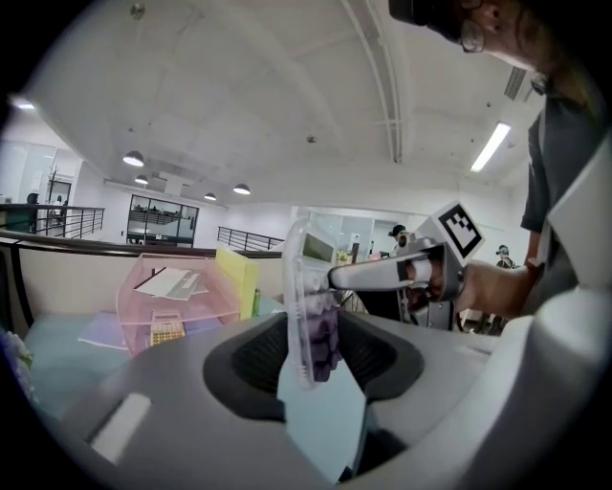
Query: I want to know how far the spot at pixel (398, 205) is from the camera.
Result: Roughly 3023 millimetres from the viewpoint.
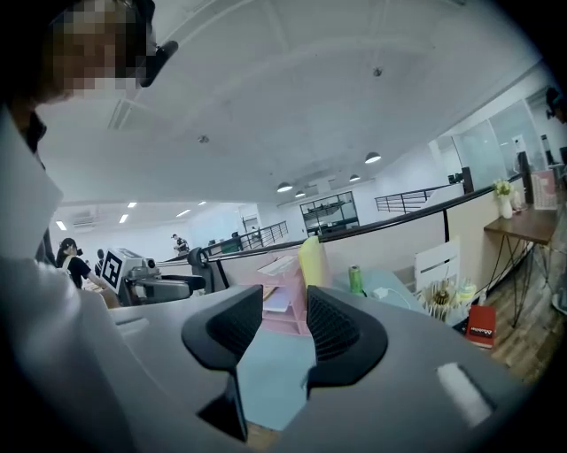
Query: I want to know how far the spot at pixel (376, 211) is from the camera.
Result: Roughly 6290 millimetres from the viewpoint.
